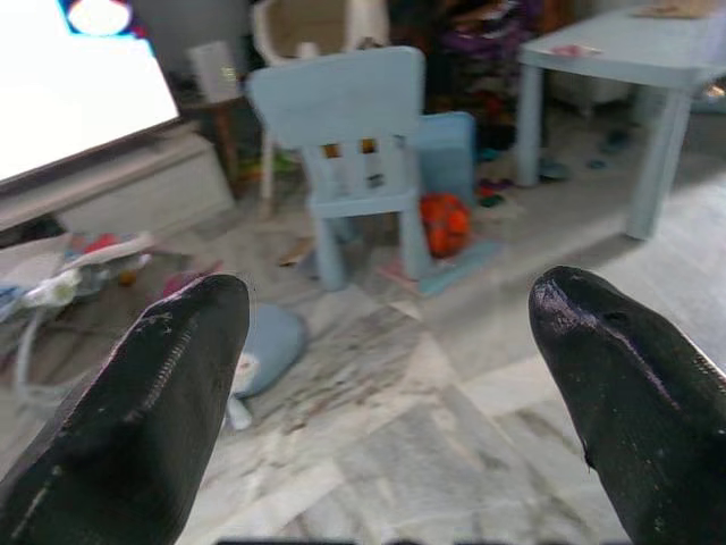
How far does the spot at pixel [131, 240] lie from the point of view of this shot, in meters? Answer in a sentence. From where the picture was taken, the spot at pixel [131, 240] is about 1.316 m away.
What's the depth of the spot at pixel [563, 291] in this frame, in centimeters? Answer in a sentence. The camera is separated from the spot at pixel [563, 291] by 9.0 cm.
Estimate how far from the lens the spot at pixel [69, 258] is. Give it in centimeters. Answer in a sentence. Along the camera's viewing axis, the spot at pixel [69, 258] is 140.5 cm out.
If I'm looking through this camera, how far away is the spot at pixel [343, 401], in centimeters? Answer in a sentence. The range from the camera to the spot at pixel [343, 401] is 104.2 cm.
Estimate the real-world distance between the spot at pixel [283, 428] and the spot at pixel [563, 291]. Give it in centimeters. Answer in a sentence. The 3D distance between the spot at pixel [283, 428] and the spot at pixel [563, 291] comes to 101.1 cm.
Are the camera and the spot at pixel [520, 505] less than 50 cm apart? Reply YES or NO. NO.
